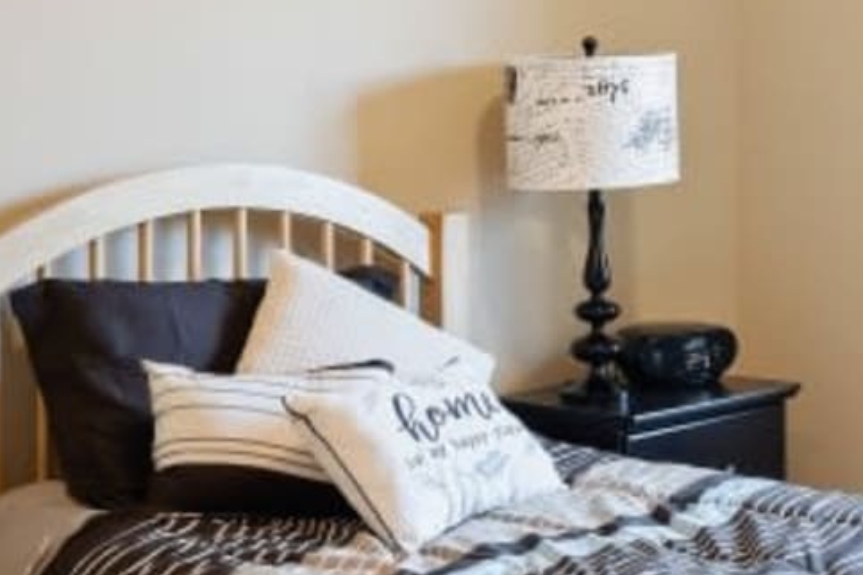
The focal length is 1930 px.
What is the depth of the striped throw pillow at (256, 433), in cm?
284.8
